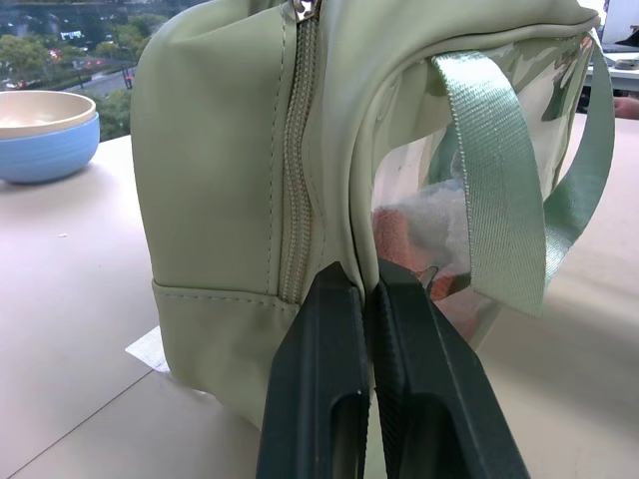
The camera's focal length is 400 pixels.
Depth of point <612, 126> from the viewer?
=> About 17.3 cm from the camera.
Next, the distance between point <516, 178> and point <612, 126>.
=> About 11.7 cm.
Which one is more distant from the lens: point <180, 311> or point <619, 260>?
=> That's point <619, 260>.
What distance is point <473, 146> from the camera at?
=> Roughly 9.3 cm.
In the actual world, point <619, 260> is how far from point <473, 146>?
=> About 27.4 cm apart.
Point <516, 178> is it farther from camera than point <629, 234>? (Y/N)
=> N
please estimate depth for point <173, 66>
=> Roughly 10.9 cm.
